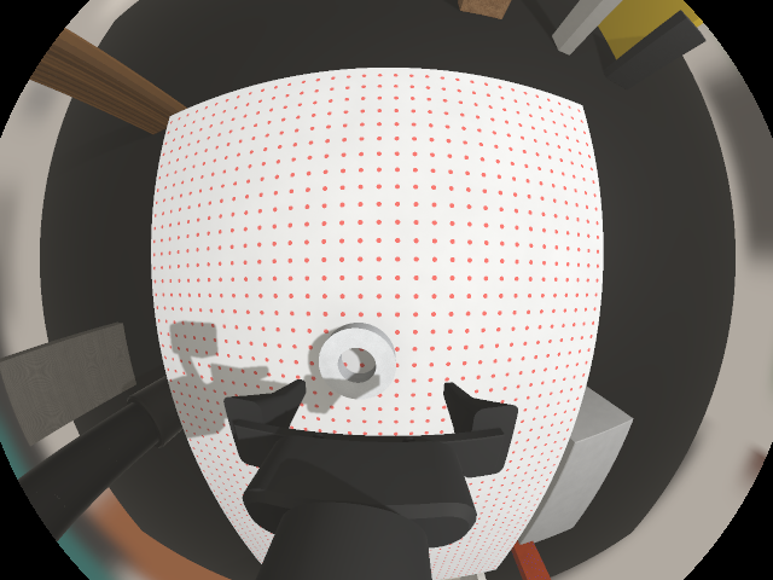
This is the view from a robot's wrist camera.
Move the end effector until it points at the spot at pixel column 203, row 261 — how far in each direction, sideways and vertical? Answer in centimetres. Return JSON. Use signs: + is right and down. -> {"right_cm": -17.9, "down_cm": -8.4}
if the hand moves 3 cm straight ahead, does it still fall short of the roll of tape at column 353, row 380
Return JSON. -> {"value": true}
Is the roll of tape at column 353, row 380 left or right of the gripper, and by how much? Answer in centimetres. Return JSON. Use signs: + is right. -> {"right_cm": -2.2}
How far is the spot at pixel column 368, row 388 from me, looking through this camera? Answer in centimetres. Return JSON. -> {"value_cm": 20.8}
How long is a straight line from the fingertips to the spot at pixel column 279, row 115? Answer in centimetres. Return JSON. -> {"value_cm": 25.8}
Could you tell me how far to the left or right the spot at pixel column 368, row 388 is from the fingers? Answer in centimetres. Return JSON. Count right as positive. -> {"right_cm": -0.8}
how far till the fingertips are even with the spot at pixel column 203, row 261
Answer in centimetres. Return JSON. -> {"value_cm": 7.1}
